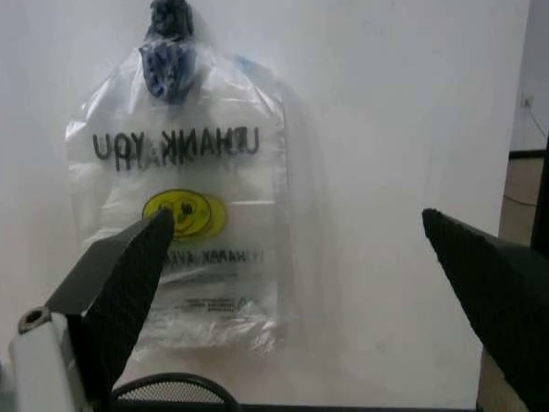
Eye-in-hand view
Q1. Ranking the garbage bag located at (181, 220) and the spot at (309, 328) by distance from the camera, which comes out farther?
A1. The spot at (309, 328), I'd say.

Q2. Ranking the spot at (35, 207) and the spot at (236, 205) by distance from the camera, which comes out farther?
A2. The spot at (35, 207), I'd say.

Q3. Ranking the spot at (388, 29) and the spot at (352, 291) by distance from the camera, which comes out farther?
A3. The spot at (352, 291), I'd say.

